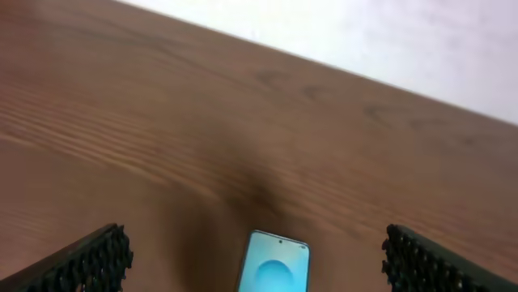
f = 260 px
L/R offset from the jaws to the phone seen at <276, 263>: right 1.6 cm
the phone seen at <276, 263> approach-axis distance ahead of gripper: 11.8 cm
